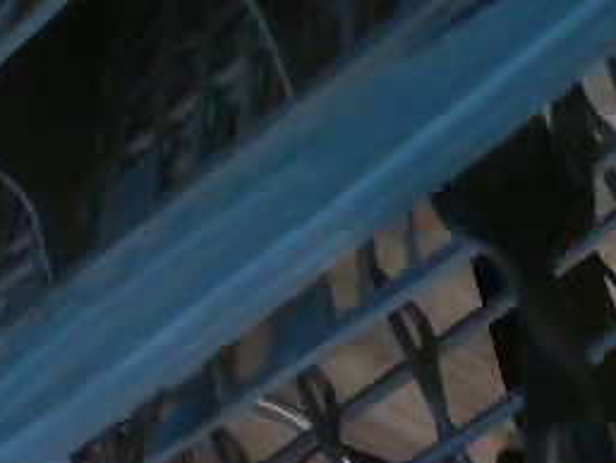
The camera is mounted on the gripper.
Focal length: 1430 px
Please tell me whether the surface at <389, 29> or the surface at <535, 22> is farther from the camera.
the surface at <389, 29>
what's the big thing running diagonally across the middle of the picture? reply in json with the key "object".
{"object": "thick blue bar"}
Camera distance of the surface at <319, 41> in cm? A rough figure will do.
24 centimeters
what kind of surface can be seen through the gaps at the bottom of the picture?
it's a brownish surface that looks a bit like wood.
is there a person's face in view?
no, there isn't
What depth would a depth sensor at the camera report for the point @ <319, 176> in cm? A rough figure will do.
14 centimeters
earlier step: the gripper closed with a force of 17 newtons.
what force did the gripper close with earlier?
it closed with a force of 17 newtons.
